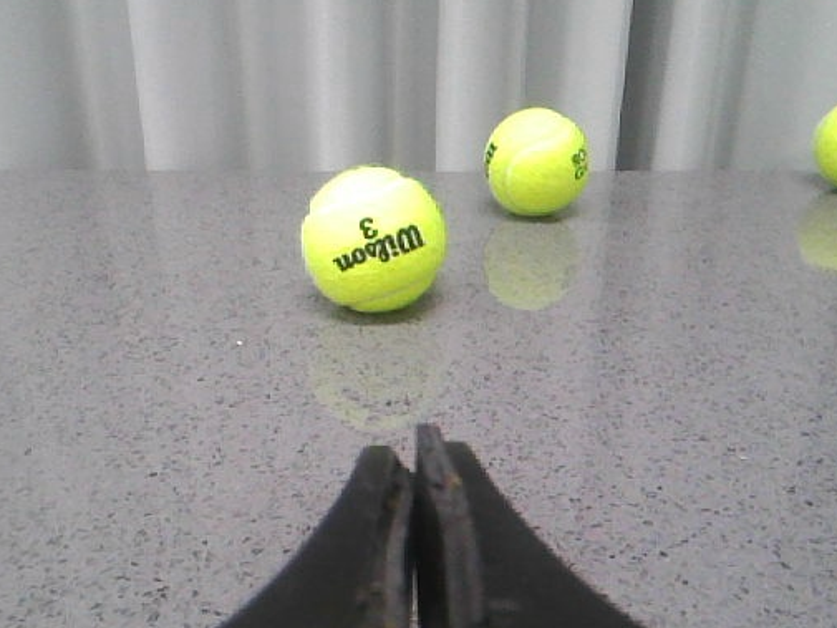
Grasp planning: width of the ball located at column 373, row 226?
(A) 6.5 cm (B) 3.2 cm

A

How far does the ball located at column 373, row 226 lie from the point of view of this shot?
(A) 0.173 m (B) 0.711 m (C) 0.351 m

C

